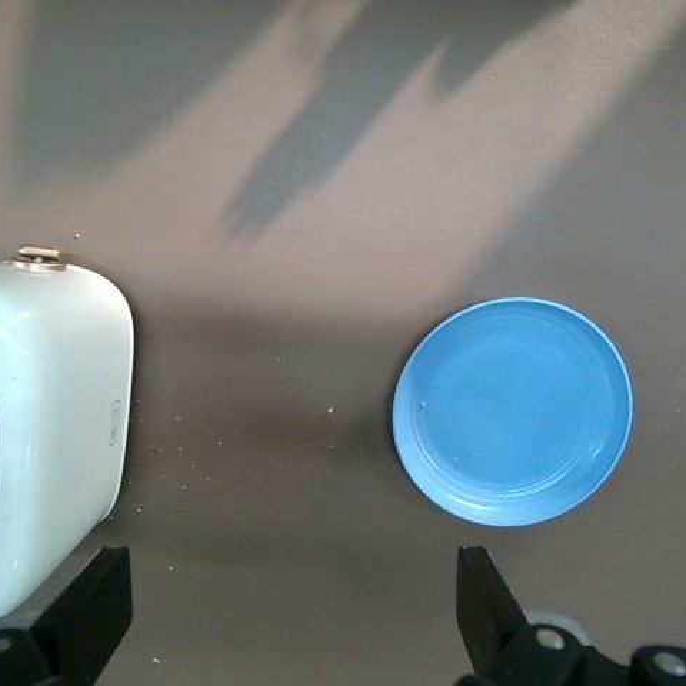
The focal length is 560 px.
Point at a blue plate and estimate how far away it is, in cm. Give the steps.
Location: (512, 409)
Opposite edges: (392, 412), (632, 412)
Span in pixels = 632 - 392 = 240 px
True span: about 20.1 cm
Depth = focal length * true span / span in pixels = 560 * 20.1 / 240 = 46.9 cm
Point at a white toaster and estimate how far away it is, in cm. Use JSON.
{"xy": [42, 388], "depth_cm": 32.8}
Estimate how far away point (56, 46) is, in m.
0.43
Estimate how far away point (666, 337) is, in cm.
47.3
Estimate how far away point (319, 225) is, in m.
0.46
